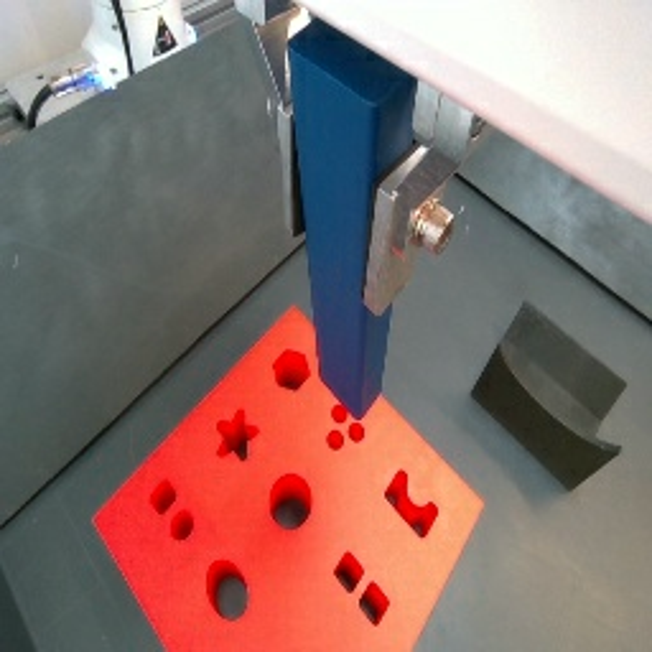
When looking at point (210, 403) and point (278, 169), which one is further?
point (278, 169)

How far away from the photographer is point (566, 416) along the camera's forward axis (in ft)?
1.40

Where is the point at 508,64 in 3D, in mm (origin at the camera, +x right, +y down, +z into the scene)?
(32, -33, 66)

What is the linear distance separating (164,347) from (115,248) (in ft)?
0.29

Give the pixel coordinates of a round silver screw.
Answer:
[436,222]

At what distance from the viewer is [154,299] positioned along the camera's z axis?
0.41 m

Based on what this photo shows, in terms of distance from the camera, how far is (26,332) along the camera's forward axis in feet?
1.15

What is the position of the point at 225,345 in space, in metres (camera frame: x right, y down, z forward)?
(-0.104, 0.014, 0.448)

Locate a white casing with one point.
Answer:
(548, 77)

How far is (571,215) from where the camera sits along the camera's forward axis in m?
0.52

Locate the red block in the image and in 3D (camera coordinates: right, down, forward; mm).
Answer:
[281, 500], at (-34, 117, 362)

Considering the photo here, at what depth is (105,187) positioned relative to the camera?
37.7cm

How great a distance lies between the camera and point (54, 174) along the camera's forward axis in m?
0.35

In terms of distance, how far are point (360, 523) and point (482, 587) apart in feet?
0.42

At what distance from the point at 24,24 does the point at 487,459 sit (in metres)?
0.77

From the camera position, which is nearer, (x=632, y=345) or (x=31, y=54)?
(x=632, y=345)

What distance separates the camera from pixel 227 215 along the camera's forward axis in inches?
17.71

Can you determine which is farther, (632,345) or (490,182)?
(490,182)

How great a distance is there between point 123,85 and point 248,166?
0.14 meters

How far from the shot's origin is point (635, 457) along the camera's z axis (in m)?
0.41
